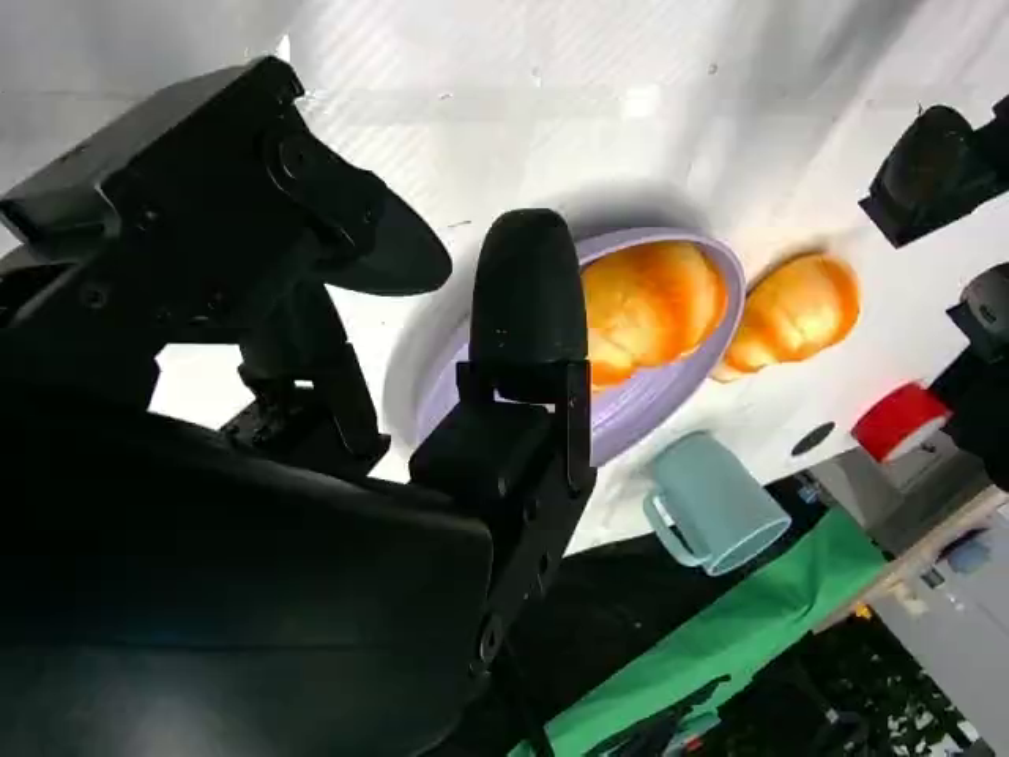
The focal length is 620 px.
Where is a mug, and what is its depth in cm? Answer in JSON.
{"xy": [705, 495], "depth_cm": 47.0}
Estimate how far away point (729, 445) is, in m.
0.561
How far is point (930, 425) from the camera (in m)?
0.676
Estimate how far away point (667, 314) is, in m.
0.267
